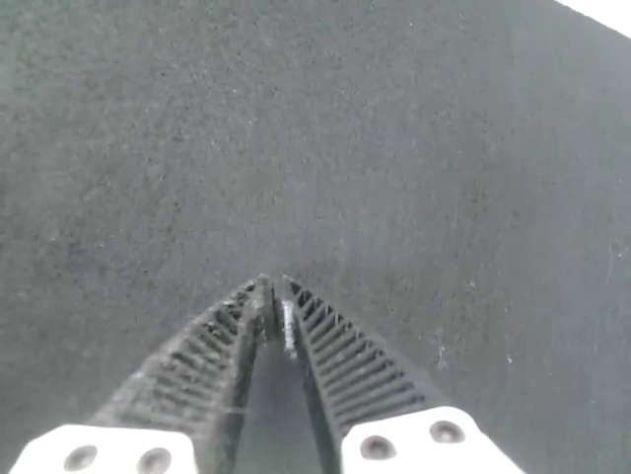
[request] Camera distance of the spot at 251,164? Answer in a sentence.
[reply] Measured from the camera, the spot at 251,164 is 147 mm away.
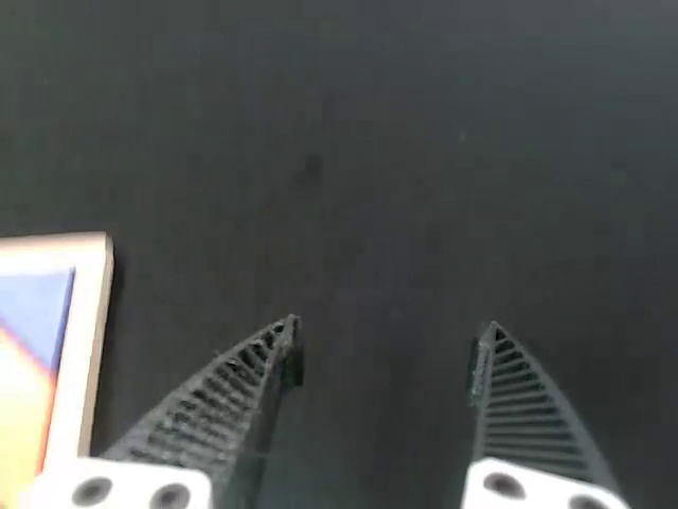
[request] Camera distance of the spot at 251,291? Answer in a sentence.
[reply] Measured from the camera, the spot at 251,291 is 192 mm away.
